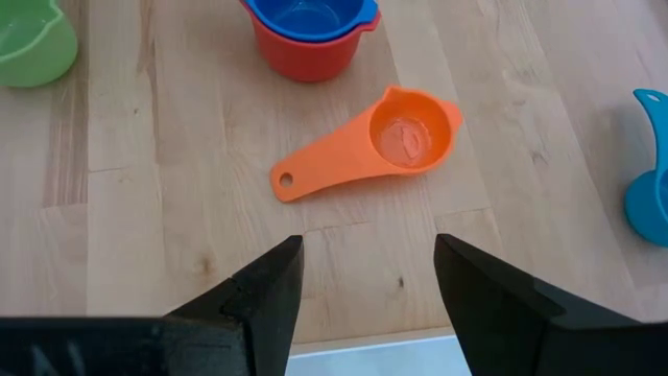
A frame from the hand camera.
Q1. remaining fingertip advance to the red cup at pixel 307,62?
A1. 153 mm.

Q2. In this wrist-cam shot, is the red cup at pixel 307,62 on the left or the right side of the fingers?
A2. Left.

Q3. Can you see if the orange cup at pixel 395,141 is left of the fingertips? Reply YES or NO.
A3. NO.

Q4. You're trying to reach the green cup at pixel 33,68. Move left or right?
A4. Left.

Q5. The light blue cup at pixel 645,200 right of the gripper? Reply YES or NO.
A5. YES.

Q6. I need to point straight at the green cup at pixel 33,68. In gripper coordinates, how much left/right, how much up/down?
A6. Left: 209 mm and up: 53 mm.

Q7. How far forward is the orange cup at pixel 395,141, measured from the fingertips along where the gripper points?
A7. 152 mm.

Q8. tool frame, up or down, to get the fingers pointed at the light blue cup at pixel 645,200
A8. Down.

